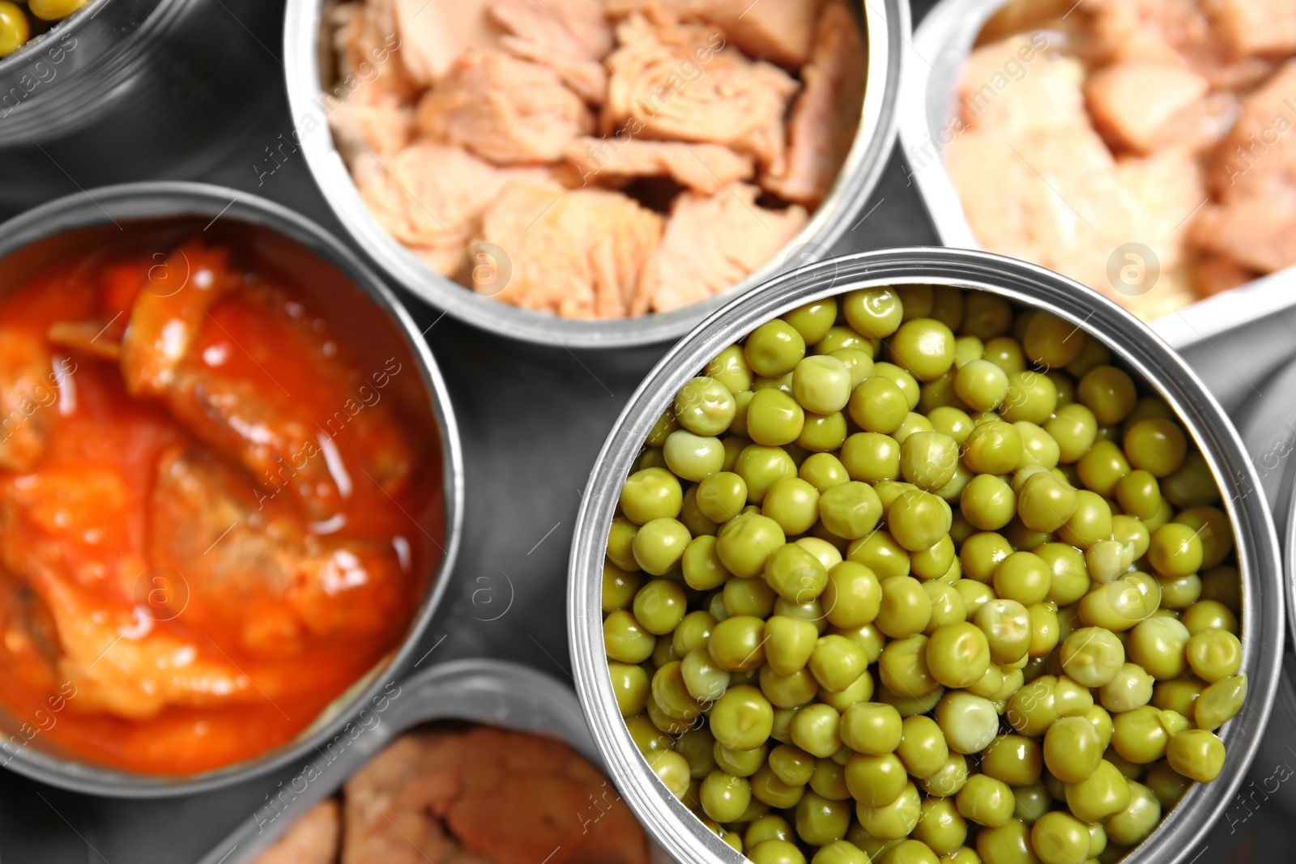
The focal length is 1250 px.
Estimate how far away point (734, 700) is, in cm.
13.5
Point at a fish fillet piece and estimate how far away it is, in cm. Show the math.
Location: (697, 88)
Endpoints: (608, 57), (784, 129)
Size in the image = √((784 − 608)² + (129 − 57)²) = 190 px
Physical size ≈ 2.6 cm
Depth = focal length × physical size / size in the image = 1250 × 2.6 / 190 = 17.1 cm
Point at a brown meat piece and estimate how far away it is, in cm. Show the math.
Location: (263, 561)
Endpoints: (155, 501), (382, 626)
Size in the image = √((382 − 155)² + (626 − 501)²) = 259 px
Physical size ≈ 3.4 cm
Depth = focal length × physical size / size in the image = 1250 × 3.4 / 259 = 16.4 cm
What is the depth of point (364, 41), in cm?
16.9
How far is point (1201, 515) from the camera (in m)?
0.142
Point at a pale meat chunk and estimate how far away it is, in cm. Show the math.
Location: (432, 197)
Endpoints: (360, 190), (538, 179)
Size in the image = √((538 − 360)² + (190 − 179)²) = 178 px
Physical size ≈ 2.4 cm
Depth = focal length × physical size / size in the image = 1250 × 2.4 / 178 = 16.9 cm
